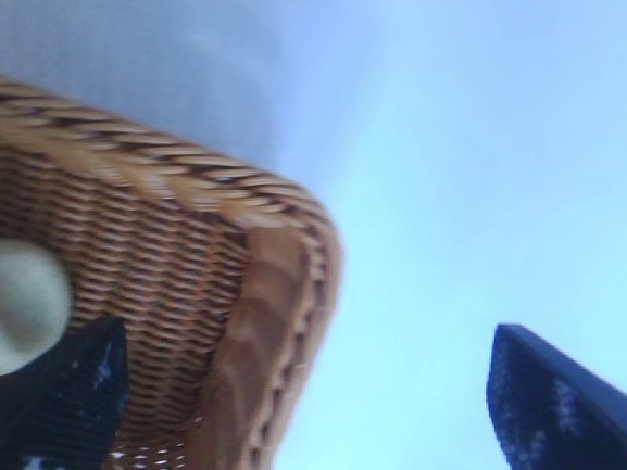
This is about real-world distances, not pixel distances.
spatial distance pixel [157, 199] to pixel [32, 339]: 8.7 cm
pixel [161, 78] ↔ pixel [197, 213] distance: 6.8 cm
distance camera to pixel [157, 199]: 27.3 cm
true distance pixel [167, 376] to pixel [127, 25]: 17.5 cm
